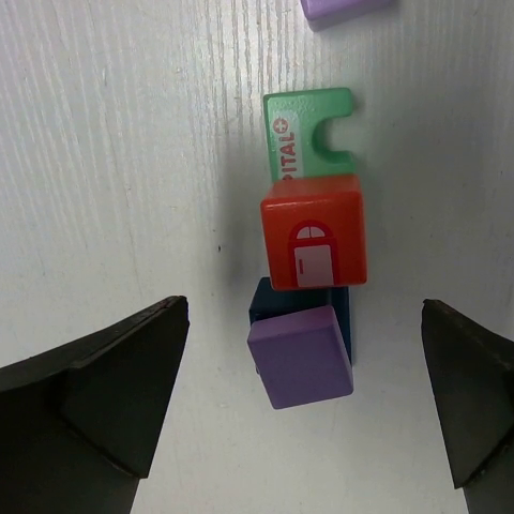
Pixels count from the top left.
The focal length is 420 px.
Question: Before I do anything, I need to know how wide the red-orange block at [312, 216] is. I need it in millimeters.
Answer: 30 millimeters

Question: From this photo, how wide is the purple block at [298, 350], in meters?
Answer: 0.031 meters

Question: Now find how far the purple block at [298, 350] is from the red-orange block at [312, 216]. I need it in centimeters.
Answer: 4.6 centimeters

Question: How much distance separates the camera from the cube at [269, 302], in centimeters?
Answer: 15.7 centimeters

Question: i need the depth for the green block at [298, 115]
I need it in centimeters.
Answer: 14.0 centimeters

